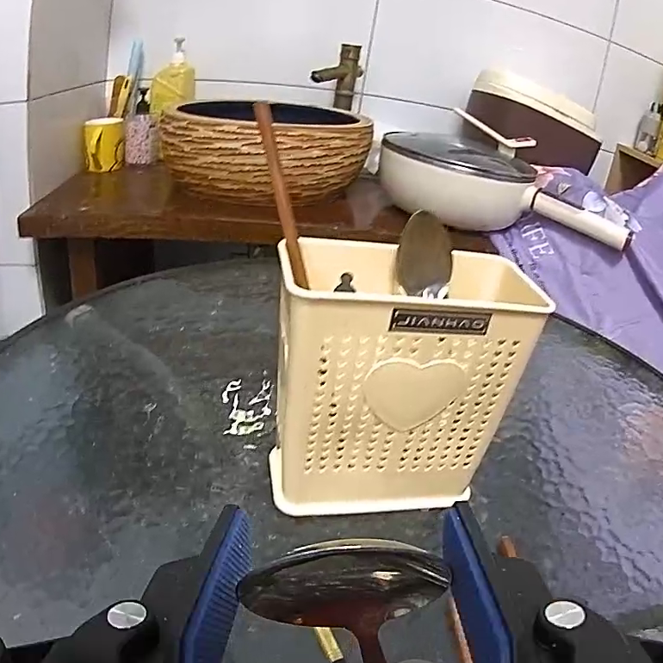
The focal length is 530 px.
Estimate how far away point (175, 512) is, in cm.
31.3
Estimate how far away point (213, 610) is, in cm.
8.8
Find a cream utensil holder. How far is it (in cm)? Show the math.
Pixel: (403, 394)
Endpoints: (278, 375), (517, 384)
Apparent size = √((517 - 278)² + (384 - 375)²) = 239 px
Physical size ≈ 13.5 cm
Distance = focal length × physical size / apparent size = 530 × 13.5 / 239 = 29.9 cm
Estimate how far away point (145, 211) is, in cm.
75.9
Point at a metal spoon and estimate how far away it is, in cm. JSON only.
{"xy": [347, 588], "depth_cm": 10.8}
